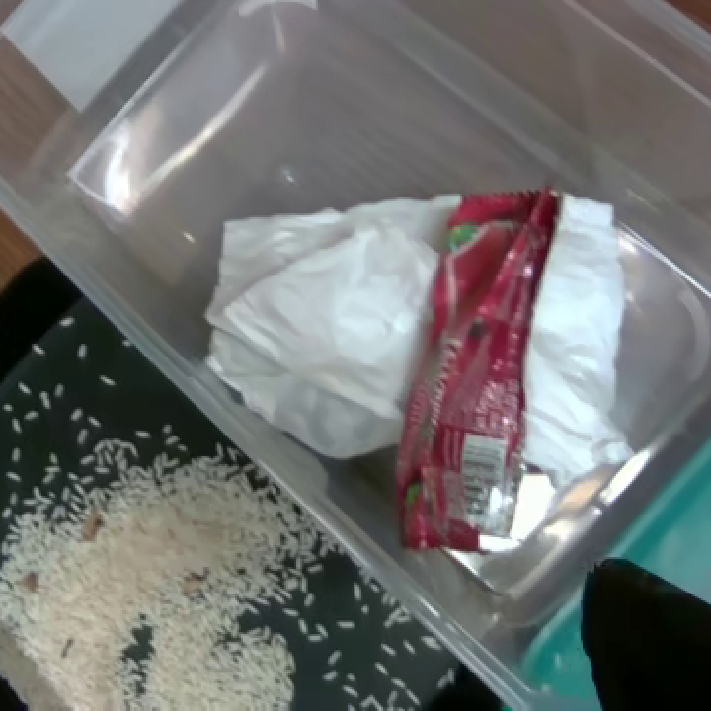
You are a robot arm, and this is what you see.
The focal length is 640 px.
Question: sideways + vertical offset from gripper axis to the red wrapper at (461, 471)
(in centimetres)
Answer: Move the gripper 6.8 cm to the right and 7.1 cm down.

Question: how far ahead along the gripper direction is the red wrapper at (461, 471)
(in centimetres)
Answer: Approximately 12.5 cm.

